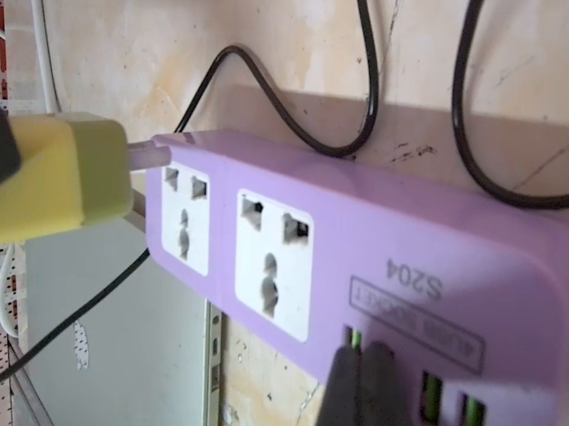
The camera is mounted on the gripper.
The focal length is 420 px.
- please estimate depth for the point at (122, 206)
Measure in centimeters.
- Roughly 13.1 cm from the viewpoint.
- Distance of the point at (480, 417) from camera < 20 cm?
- yes
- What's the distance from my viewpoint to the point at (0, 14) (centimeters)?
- About 51.1 cm from the camera.
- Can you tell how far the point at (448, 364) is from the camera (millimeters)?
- 86 mm from the camera.
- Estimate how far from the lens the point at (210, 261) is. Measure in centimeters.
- I'd estimate 14.8 cm.
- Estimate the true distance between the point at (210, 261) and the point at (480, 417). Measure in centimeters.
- Close to 9.2 cm.
